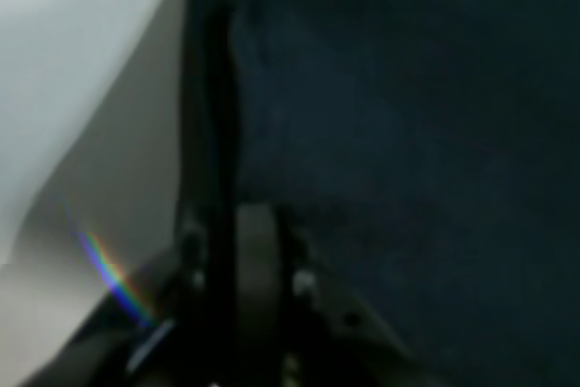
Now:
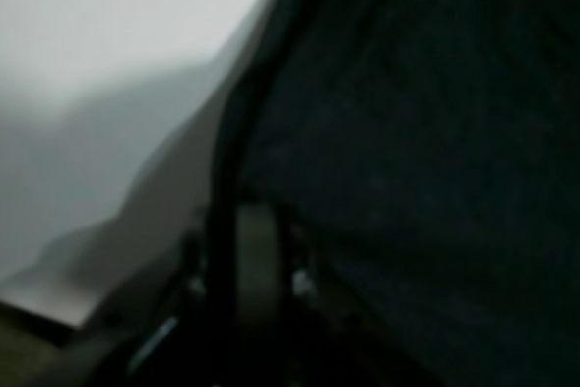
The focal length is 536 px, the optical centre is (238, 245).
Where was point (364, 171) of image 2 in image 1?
out of view
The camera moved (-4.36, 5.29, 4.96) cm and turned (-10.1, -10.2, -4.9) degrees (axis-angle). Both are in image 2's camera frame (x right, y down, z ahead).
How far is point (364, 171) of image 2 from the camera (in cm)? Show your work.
Match in image 1: out of view, so can't triangulate
Depth by eye ~ 13.7 cm
